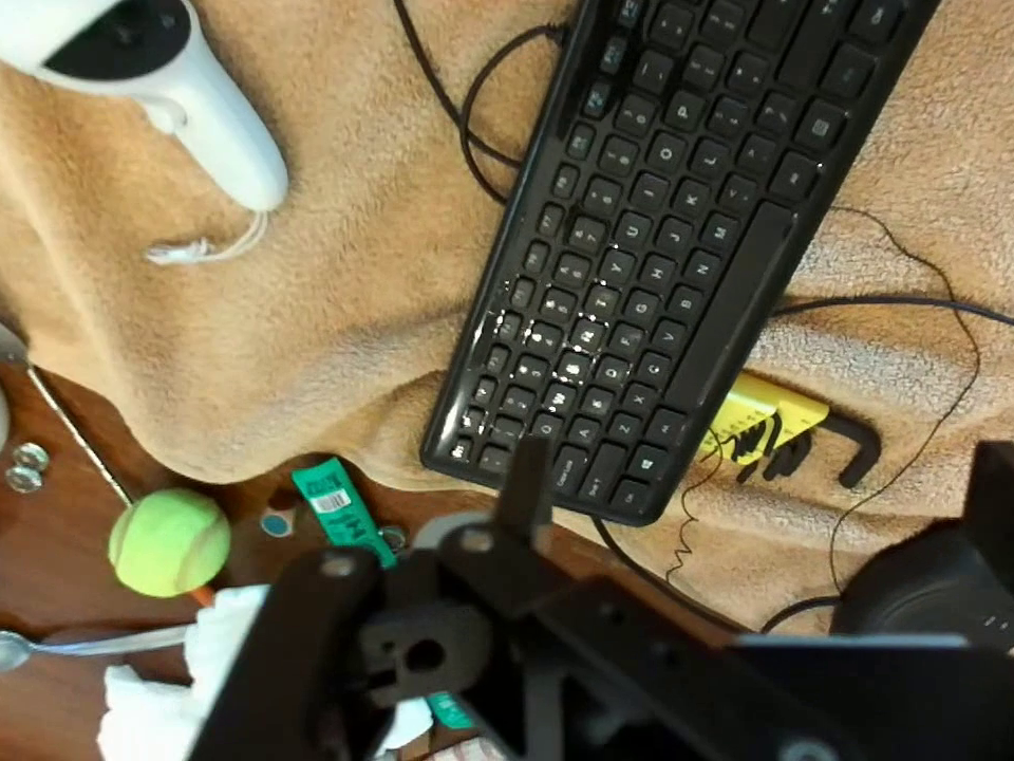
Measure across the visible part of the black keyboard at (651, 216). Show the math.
Physical span ≈ 13.6 cm
Opposite edges: (529, 151), (784, 288)
Apparent span = √((784 - 529)² + (288 - 151)²) = 289 px
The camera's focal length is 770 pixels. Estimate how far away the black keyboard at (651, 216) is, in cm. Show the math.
Distance from the camera = focal length × physical span / apparent span = 770 × 13.6 / 289 = 36.2 cm
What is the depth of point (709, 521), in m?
0.473
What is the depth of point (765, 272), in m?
0.369
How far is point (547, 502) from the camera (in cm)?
14.4
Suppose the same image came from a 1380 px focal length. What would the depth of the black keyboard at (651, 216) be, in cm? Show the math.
Distance from the camera = focal length × physical span / apparent span = 1380 × 13.6 / 289 = 64.9 cm
